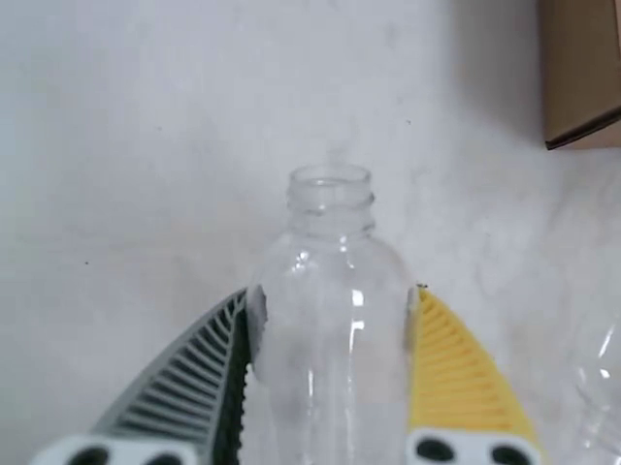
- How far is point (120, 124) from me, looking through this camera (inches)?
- 8 inches.
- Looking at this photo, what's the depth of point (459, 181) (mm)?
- 177 millimetres.
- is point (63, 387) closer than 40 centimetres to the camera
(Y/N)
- Y.
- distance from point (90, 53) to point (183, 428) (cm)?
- 18 centimetres.
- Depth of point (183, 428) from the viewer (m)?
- 0.08 metres.
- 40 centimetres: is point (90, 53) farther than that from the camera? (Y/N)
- N.
